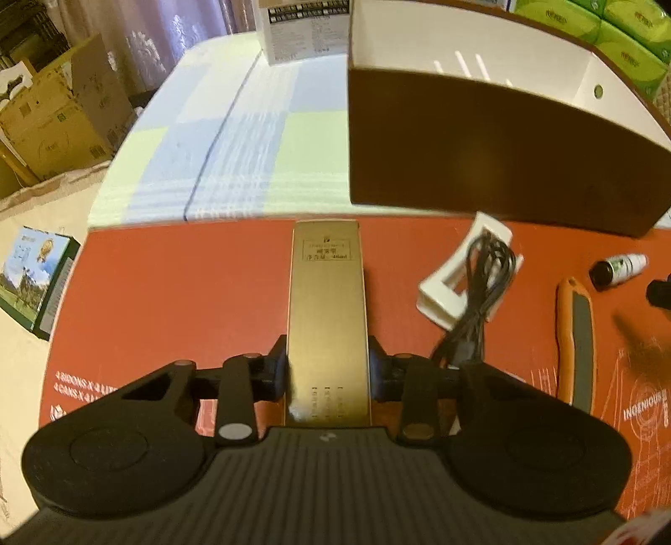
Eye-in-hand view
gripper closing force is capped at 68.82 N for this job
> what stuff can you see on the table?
gold box, bundled black cable, white plastic piece, orange and grey tool, small bottle, big brown box
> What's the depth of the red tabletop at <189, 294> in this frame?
About 218 mm
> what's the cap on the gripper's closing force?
it's capped at 68.82 N.
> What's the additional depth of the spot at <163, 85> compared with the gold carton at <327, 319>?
About 252 mm
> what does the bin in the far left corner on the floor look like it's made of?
it looks like a box made of brown cardboard.
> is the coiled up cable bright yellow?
no, the coiled cable is dark, pretty much black.
